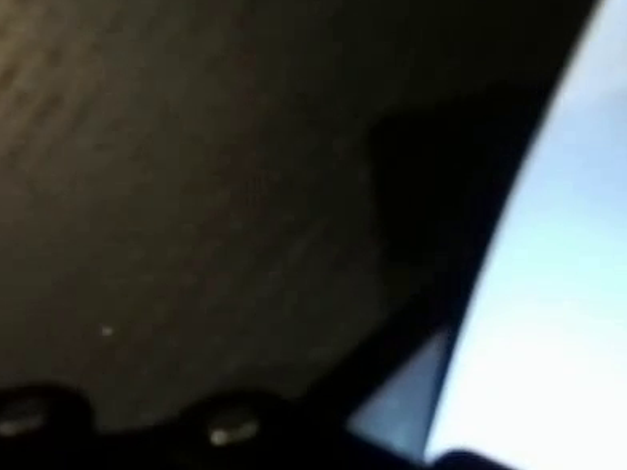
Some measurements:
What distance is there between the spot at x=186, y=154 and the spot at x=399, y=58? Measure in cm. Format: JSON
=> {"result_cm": 2.9}
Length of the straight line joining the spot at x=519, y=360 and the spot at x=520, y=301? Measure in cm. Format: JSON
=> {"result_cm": 0.9}
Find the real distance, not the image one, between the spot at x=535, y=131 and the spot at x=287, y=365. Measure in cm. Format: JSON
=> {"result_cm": 4.7}
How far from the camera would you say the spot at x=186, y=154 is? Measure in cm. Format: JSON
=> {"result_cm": 14.7}
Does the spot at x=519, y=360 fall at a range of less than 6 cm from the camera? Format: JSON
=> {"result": false}
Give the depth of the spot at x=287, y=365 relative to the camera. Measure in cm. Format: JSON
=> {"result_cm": 15.8}
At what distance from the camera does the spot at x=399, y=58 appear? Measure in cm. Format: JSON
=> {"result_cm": 13.4}
